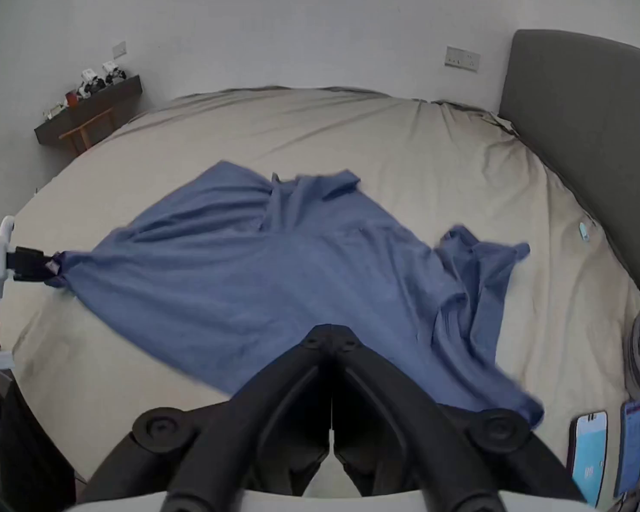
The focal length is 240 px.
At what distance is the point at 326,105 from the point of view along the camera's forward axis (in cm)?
83.2

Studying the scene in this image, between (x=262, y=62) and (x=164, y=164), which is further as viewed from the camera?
(x=262, y=62)

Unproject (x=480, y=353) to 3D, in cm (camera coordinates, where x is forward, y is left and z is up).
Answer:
(21.6, -16.9, -11.1)

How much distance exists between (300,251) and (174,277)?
18.7 centimetres

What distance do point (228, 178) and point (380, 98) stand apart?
2.821ft

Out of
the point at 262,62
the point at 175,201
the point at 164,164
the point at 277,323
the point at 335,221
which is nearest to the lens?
the point at 277,323

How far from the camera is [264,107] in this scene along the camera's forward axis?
83.5cm

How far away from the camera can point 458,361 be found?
0.704ft

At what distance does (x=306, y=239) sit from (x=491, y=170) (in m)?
0.516

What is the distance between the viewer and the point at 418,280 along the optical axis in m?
0.285

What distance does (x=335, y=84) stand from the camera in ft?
3.388

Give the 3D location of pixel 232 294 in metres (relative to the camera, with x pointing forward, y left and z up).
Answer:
(0.297, 0.110, -0.050)

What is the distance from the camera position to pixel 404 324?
0.257m

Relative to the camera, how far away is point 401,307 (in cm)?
27.2

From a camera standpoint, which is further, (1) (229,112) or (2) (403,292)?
(1) (229,112)

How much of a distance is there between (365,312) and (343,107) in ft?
2.693

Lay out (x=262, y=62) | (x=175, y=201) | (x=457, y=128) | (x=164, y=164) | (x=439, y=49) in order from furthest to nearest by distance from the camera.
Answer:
(x=262, y=62), (x=439, y=49), (x=457, y=128), (x=164, y=164), (x=175, y=201)

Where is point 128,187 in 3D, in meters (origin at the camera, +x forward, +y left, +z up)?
(0.483, 0.487, 0.157)

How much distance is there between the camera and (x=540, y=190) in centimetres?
44.1

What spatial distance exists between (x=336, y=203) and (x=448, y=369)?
303mm

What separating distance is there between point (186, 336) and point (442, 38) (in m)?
1.391

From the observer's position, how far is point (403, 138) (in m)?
0.609

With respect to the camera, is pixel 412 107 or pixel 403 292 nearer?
pixel 403 292
